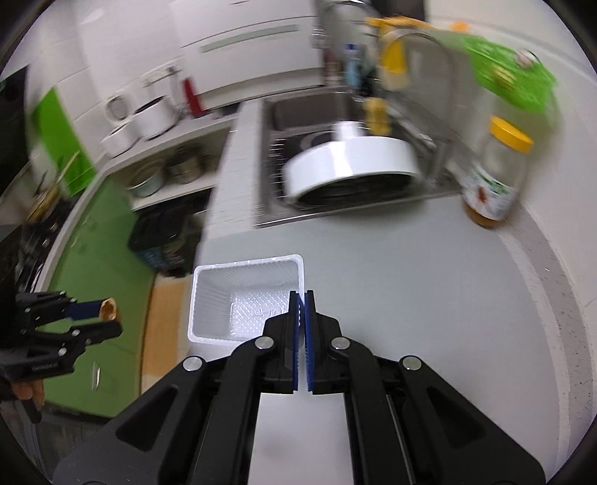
What's the z-distance of point column 122, row 245 from the camera?
(1) 210 centimetres
(2) 106 centimetres
2
If you measured straight from point column 122, row 245 to point column 338, row 150 with a ruler, what would you get?
(1) 135 centimetres
(2) 92 centimetres
1
How far is point column 135, row 154 beyond point column 493, row 241 as seen from the camera?
(1) 274 centimetres
(2) 64 centimetres
(3) 132 centimetres
2
Which one is closer to the lens, point column 338, row 150 or point column 186, row 225, in this image?
(1) point column 338, row 150
(2) point column 186, row 225
1
Work out which of point column 308, row 278 and point column 291, row 200 is closer to the camera.
(1) point column 291, row 200
(2) point column 308, row 278
2
From point column 291, row 200, how far is point column 135, row 154?
(1) 956 centimetres
(2) 108 centimetres
(3) 463 centimetres
(4) 224 centimetres
2
